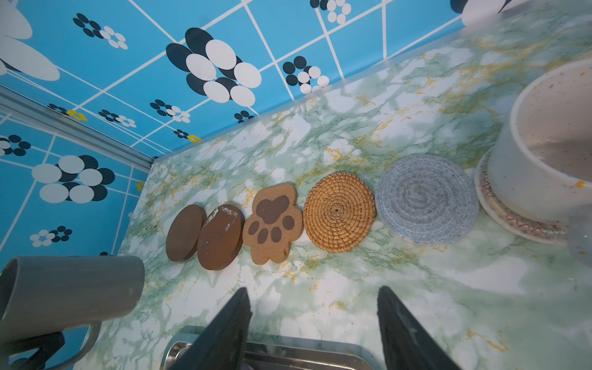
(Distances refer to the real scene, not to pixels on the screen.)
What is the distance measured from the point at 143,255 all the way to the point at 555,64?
78.0cm

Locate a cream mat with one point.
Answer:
(512,220)

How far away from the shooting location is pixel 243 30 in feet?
1.171

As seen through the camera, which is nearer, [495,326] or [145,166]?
[495,326]

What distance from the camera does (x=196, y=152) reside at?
554mm

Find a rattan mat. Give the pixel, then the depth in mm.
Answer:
(338, 211), 288 mm

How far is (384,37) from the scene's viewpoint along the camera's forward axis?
357mm

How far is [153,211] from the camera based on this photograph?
1.777ft

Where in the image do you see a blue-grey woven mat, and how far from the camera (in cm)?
(422, 198), 24.3 cm

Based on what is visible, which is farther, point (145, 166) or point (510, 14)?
point (145, 166)

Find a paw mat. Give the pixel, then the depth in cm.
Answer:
(272, 224), 33.2 cm

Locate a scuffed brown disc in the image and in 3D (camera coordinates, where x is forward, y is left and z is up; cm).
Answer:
(220, 238), at (36.8, 16.3, -9.9)

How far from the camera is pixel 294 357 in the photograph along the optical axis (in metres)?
0.239

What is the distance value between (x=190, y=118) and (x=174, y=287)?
1.245ft

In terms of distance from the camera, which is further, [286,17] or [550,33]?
[286,17]

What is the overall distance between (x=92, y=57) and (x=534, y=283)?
0.736 metres

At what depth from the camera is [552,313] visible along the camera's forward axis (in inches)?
6.68

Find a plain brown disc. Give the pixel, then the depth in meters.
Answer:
(185, 232), 0.424 meters

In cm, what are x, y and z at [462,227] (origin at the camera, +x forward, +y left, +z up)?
(21.6, -15.5, -4.7)

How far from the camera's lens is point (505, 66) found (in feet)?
0.863

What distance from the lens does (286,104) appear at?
470mm

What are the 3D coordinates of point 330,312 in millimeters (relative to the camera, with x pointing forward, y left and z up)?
(249, -22, -150)

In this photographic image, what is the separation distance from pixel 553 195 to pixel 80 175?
91.4 cm
